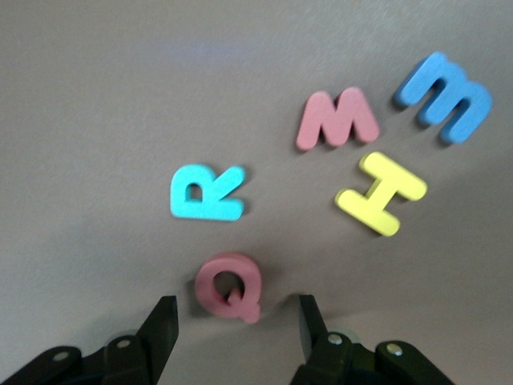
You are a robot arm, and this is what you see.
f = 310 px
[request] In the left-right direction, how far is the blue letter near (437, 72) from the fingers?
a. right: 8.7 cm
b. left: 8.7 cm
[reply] a.
